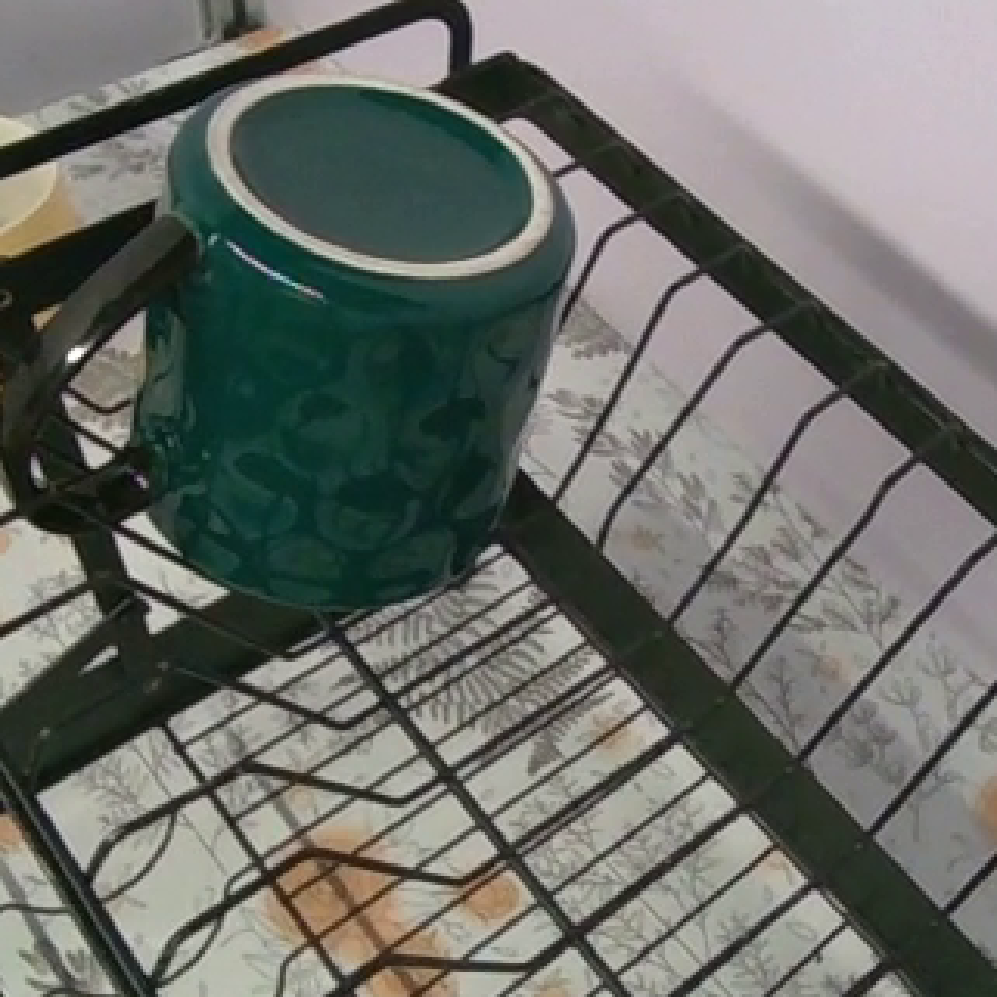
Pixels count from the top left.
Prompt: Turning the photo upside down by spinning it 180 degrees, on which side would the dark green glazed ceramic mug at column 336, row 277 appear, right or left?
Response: right

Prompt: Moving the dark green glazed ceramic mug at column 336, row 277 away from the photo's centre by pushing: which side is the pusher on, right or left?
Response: right

